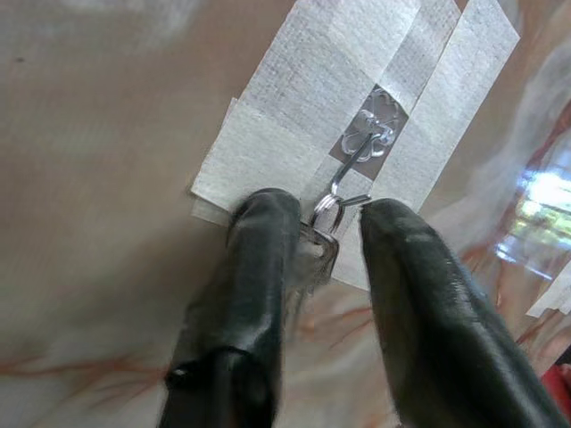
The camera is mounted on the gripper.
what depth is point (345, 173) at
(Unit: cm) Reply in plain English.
Point (345, 173) sits about 11.9 centimeters away.

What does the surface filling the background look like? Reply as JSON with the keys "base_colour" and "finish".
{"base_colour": "beige-brown", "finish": "shiny"}

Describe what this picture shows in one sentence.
Two dark gripper fingers reach towards a small bent metal wire fixed among strips of pale tape on a glossy, streaked surface.

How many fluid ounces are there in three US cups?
Three US cups contain 24 US fluid ounces.

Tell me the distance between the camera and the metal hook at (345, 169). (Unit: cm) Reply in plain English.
Around 11.9 centimeters.

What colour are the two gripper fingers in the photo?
The gripper fingers are black.

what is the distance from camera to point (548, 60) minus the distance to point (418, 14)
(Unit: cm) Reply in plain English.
That's about 4.0 centimeters.

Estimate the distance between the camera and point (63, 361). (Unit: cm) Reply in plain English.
Approximately 10.1 centimeters.

